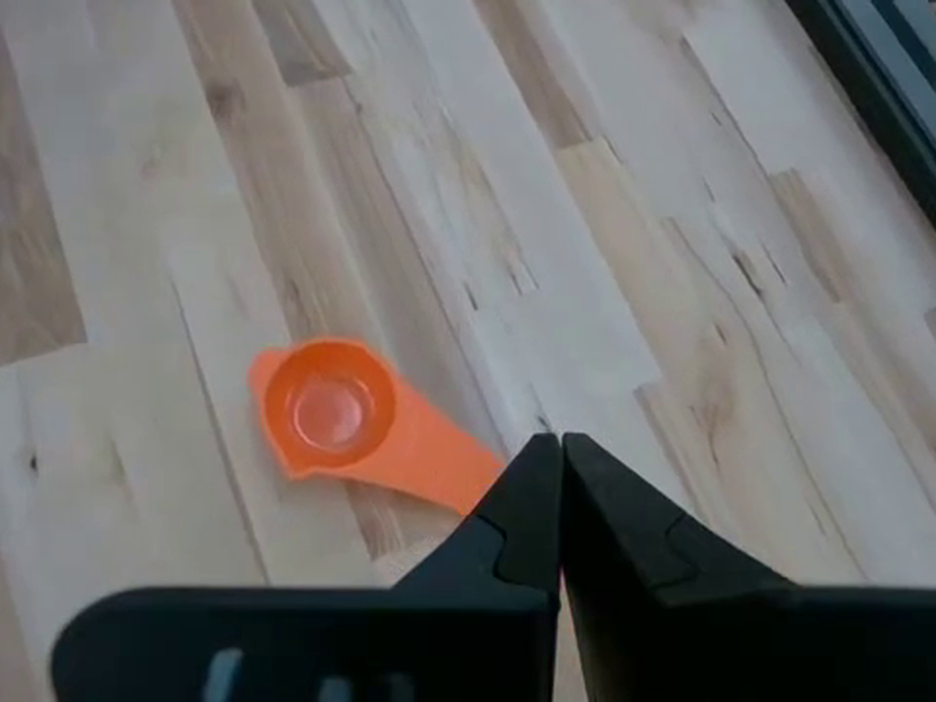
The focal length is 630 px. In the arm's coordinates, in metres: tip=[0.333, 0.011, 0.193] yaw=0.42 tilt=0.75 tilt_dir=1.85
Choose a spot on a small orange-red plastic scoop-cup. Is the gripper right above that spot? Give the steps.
Small orange-red plastic scoop-cup: pixel (355, 428)
Spot straight below the gripper: (468, 552)
Error right in the picture ≈ -0.055 m
Error up in the picture ≈ 0.055 m
Picture right, in the arm's axes = (cos(yaw), sin(yaw)) = (cos(0.42), sin(0.42)) = (0.913, 0.408)
Picture up, in the arm's axes = (-sin(yaw), cos(yaw)) = (-0.408, 0.913)
Move = error right · picture right + error up · picture up = -0.055 · (0.913, 0.408) + 0.055 · (-0.408, 0.913) = (-0.073, 0.028) m
New position = tip + move = (0.333, 0.011) + (-0.073, 0.028) = (0.260, 0.039) m
Length of the move = √((-0.073)² + 0.028²) = 0.078 m
Lined up (within 0.02 m)? 0.078 ≥ 0.02, so no
